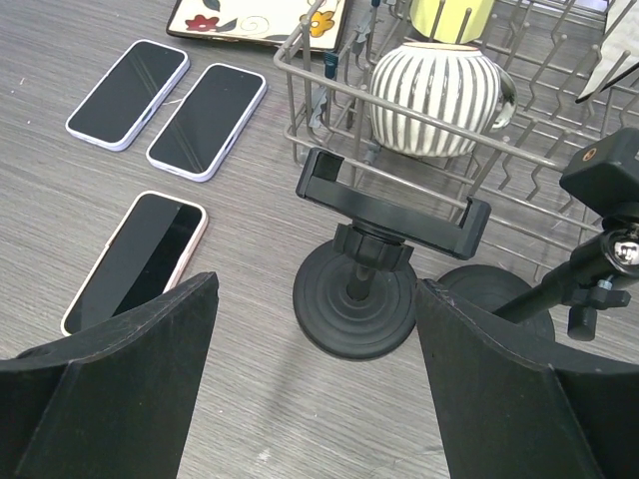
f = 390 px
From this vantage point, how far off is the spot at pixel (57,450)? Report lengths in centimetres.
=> Depth: 6.4 cm.
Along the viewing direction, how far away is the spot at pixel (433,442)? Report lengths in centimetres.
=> Somewhere near 30.1 cm.
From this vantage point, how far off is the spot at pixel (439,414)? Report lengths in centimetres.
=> 11.8 cm, roughly.
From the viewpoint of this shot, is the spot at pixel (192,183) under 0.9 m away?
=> Yes.
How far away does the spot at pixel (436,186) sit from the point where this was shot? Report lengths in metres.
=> Its depth is about 0.393 m.
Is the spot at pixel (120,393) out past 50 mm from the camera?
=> Yes.
